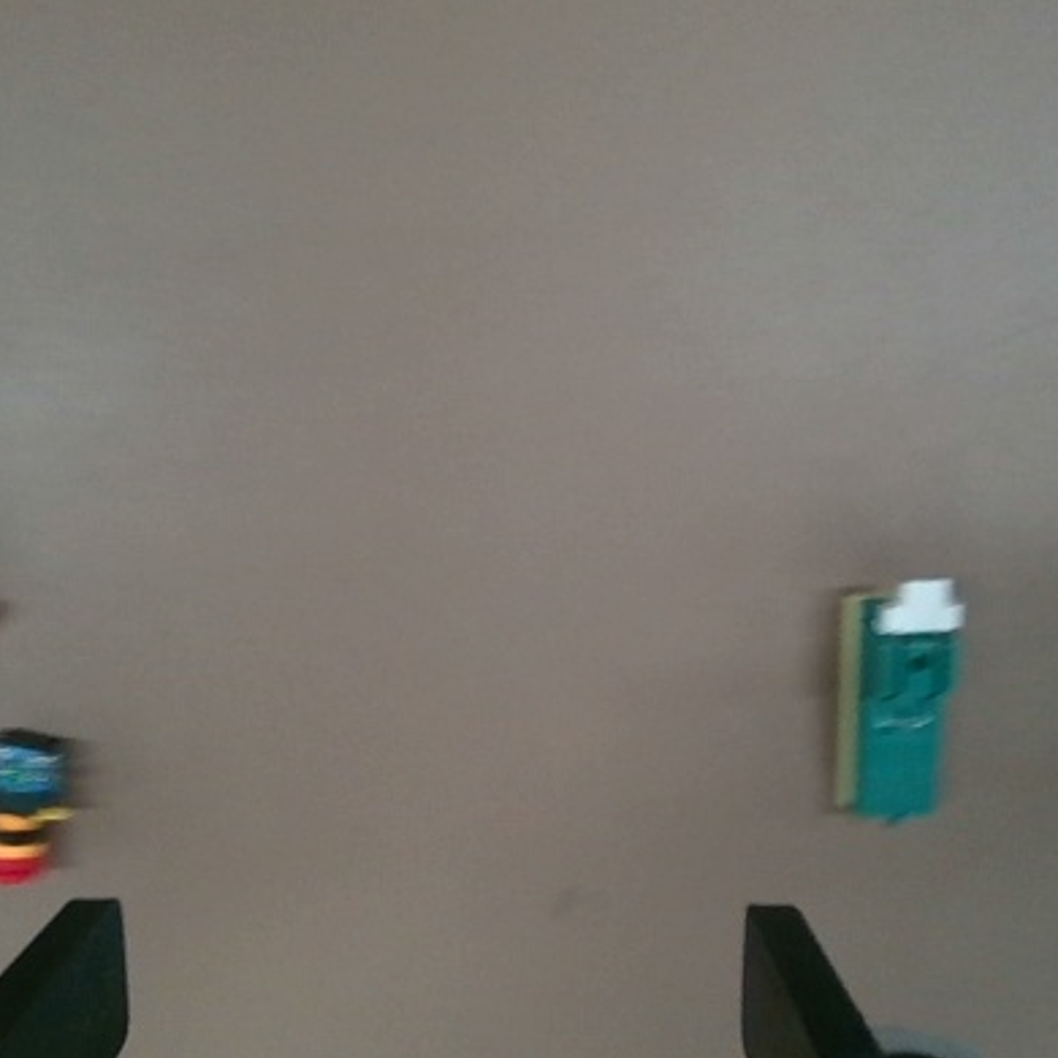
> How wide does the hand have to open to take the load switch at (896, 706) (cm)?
6 cm.
